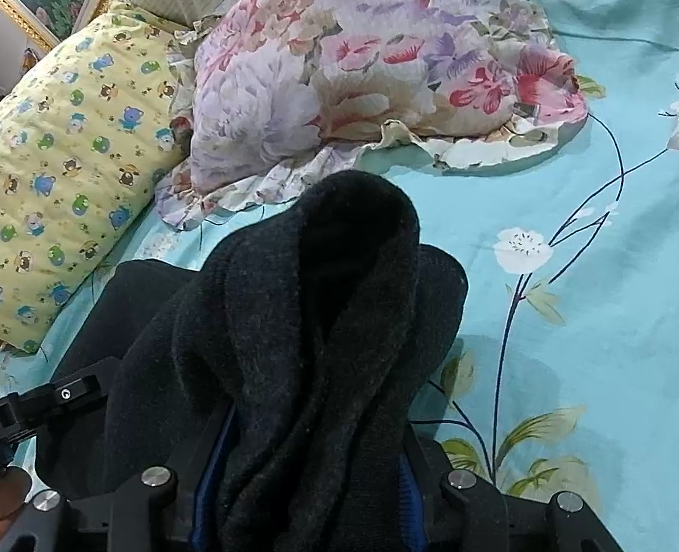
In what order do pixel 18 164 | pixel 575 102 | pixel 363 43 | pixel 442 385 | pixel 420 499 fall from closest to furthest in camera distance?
pixel 420 499, pixel 442 385, pixel 575 102, pixel 363 43, pixel 18 164

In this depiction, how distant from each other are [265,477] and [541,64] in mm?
296

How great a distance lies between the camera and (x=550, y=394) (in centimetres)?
13.3

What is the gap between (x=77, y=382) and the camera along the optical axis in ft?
0.52

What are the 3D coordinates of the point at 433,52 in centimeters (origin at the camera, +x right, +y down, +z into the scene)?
(7.0, -16.1, 23.2)

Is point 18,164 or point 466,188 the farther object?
point 18,164

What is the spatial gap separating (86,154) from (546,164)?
516 millimetres

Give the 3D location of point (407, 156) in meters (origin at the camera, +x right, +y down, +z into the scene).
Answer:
(0.050, -0.088, 0.264)

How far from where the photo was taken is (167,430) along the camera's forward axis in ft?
0.41

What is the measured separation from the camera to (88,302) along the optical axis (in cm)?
44.7

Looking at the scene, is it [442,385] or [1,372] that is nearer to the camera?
[442,385]

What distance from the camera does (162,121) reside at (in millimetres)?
442

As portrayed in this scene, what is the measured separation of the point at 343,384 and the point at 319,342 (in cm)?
1.2

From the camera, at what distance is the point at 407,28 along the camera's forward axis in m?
0.23

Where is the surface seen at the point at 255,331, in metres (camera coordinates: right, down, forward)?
(-0.021, 0.014, 0.091)

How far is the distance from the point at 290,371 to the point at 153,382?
8.3cm

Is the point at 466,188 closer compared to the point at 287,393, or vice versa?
the point at 287,393

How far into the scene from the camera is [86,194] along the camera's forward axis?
16.11 inches

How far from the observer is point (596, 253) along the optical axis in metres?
0.15

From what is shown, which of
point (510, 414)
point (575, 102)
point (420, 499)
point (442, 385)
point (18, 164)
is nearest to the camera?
point (420, 499)

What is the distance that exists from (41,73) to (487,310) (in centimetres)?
68.4

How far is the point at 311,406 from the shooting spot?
0.274 ft

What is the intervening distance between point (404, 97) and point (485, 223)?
0.12 m
